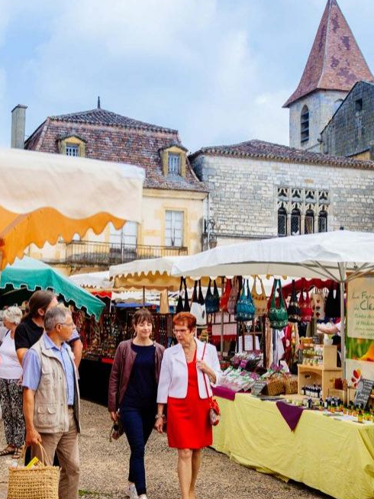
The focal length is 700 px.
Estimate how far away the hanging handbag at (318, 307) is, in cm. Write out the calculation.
Edge pixels: (317, 290), (317, 320)
True span ≈ 37.0 cm
Span in the image = 320 − 290 = 30 px
Depth = focal length × true span ÷ span in the image = 700 × 37.0 ÷ 30 = 863.3 cm
